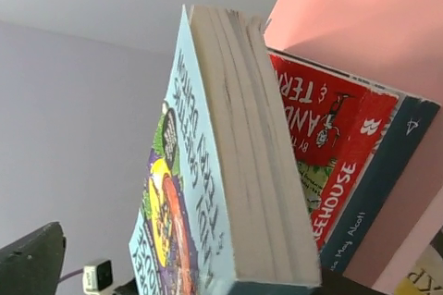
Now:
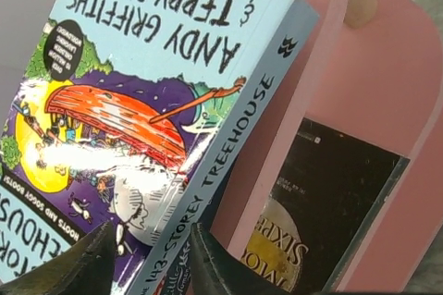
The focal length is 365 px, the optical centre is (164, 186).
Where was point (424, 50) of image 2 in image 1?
out of view
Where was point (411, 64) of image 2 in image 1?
out of view
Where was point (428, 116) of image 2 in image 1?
out of view
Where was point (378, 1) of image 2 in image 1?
out of view
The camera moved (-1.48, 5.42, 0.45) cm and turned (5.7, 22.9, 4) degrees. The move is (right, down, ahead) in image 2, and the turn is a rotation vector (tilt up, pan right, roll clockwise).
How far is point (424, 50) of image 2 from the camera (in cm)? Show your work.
In image 1: out of view, so can't triangulate
Estimated depth: about 26.9 cm
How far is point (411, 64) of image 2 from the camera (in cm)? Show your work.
In image 1: out of view, so can't triangulate
Estimated depth: about 27.5 cm
